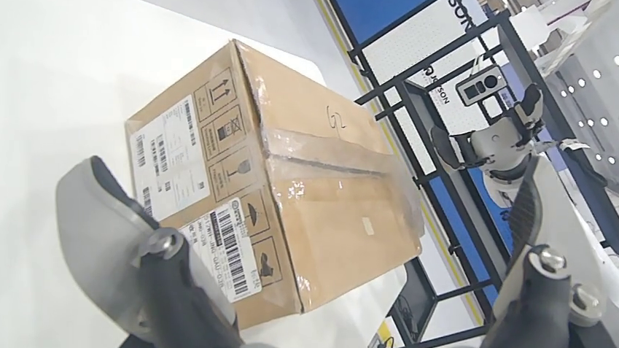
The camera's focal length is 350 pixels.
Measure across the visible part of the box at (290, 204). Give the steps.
Physical size ≈ 24.6 cm
Opposite edges: (190, 72), (353, 287)
Apparent size = √((353 - 190)² + (287 - 72)²) = 270 px
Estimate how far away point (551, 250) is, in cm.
8.6
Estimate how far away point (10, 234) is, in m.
0.246
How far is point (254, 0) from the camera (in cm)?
225.4
